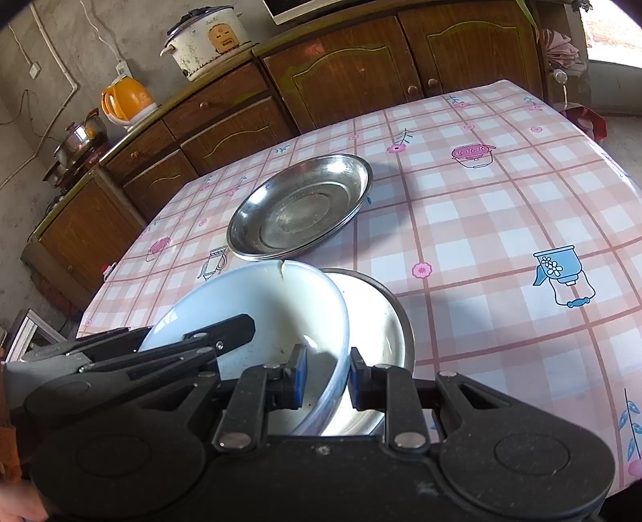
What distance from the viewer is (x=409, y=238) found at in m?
0.29

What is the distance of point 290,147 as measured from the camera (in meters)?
0.59

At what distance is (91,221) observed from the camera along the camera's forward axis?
3.066 ft

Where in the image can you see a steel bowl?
[386,316]

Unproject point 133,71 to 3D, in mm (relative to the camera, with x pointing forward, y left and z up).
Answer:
(962, 921, 1026)

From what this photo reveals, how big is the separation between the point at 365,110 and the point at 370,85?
2.94 inches

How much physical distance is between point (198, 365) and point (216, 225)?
17.04 inches

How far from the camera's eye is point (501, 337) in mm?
193

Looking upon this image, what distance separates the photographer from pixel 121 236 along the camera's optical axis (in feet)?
3.43

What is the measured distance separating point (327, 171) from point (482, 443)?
1.392 ft

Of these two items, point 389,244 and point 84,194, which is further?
point 84,194

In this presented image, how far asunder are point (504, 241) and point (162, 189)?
1.10 m

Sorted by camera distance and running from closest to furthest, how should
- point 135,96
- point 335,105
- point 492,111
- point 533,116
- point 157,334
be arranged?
point 157,334 → point 533,116 → point 492,111 → point 335,105 → point 135,96

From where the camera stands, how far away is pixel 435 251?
0.888 ft

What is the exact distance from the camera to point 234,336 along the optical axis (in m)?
0.16

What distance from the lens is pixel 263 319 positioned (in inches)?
6.67

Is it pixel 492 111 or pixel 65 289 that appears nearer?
pixel 492 111

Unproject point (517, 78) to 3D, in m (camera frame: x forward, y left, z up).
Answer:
(0.527, -0.519, 0.542)
